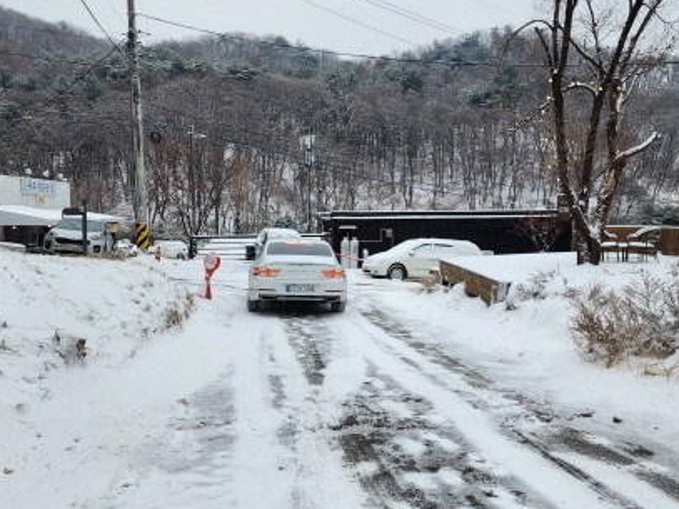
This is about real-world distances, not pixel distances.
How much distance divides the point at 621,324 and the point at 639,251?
10.2m

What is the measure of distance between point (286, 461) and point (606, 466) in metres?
2.25

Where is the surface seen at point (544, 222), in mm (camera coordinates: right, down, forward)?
(10533, -1624, 27950)

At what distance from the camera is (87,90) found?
72.4 m

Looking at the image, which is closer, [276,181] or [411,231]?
[411,231]

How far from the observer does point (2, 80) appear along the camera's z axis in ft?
233

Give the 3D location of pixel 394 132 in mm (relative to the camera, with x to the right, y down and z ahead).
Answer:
(7906, -17206, 79055)

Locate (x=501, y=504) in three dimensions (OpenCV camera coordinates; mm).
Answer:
(957, 1477, 3227)

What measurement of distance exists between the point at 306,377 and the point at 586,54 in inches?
484

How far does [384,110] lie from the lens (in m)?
77.6

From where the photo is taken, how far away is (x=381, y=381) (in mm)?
6273

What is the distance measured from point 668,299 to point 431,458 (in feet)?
13.4

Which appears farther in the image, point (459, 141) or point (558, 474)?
point (459, 141)

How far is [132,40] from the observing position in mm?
19217

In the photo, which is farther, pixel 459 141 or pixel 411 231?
pixel 459 141

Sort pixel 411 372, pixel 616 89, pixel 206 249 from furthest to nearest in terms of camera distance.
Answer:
pixel 206 249 > pixel 616 89 > pixel 411 372

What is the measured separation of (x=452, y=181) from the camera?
76.1 meters

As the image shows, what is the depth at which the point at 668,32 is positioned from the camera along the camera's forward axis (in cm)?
1432

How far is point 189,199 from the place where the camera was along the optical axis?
176 ft

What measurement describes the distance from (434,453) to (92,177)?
62.1 metres

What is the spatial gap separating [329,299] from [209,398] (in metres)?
5.74

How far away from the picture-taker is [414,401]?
545cm

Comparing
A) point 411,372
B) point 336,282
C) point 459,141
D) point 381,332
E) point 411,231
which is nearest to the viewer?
point 411,372
